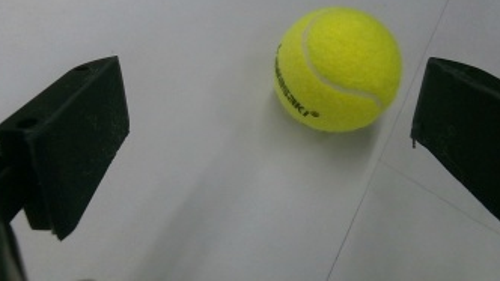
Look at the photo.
How wide does the tennis ball near (338, 65) measure?
A: 2.0 cm B: 6.1 cm C: 1.2 cm D: 3.5 cm
B
